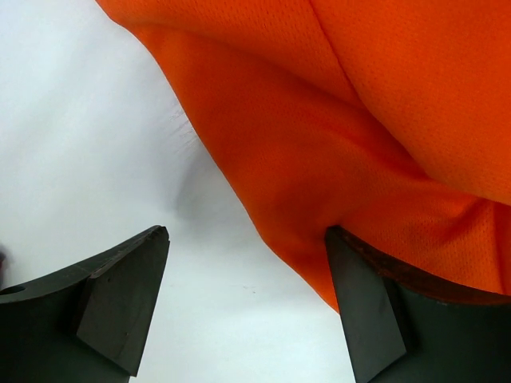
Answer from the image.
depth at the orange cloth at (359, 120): 12 centimeters
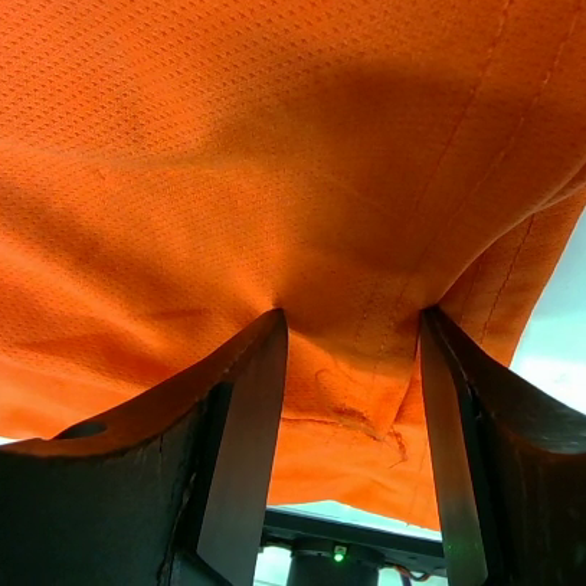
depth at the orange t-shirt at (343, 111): 10 centimeters
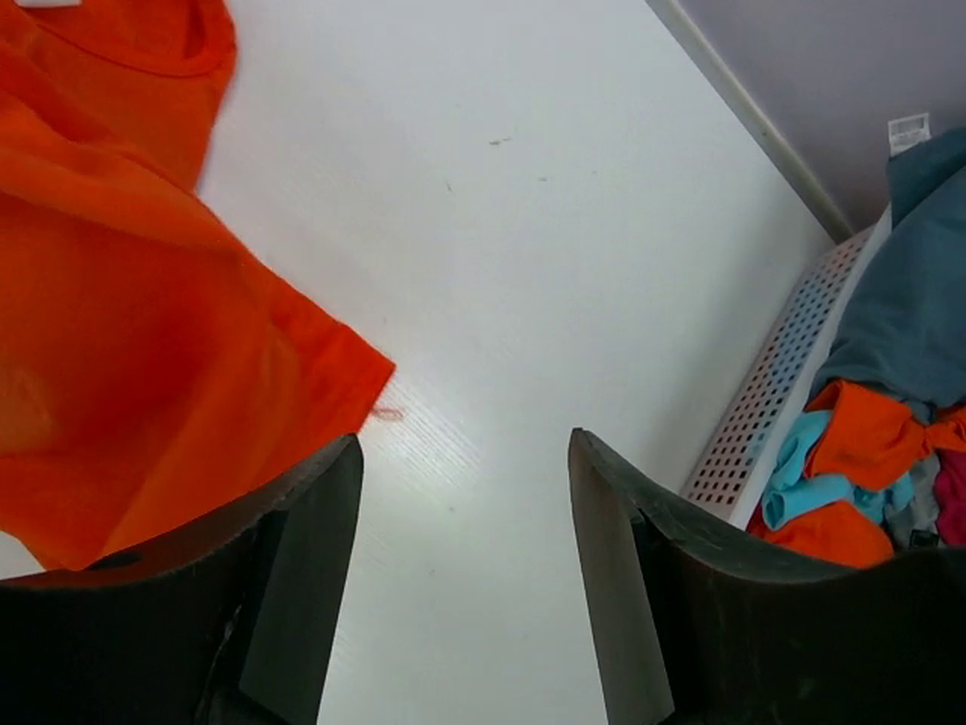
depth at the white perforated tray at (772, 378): 46 centimeters
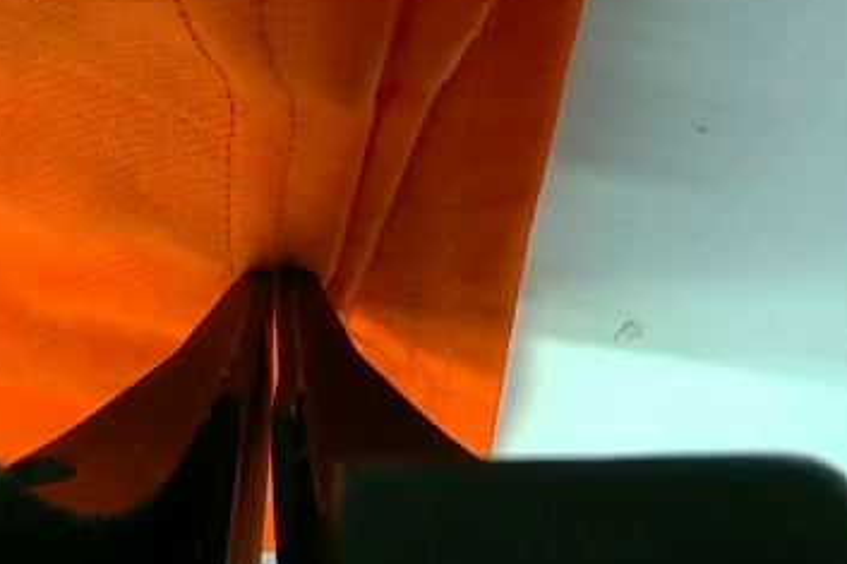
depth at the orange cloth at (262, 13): 10 centimeters
